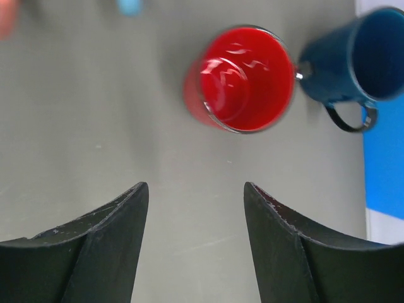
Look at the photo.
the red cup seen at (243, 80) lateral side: right
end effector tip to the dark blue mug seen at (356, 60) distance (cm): 27.4
